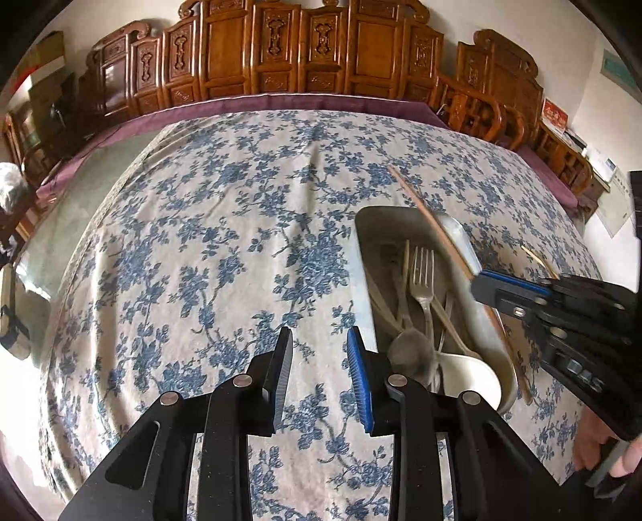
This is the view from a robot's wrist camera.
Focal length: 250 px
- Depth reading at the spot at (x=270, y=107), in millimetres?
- 776 mm
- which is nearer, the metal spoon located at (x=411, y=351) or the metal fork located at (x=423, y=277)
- The metal spoon
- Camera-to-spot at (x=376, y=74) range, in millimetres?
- 865 mm
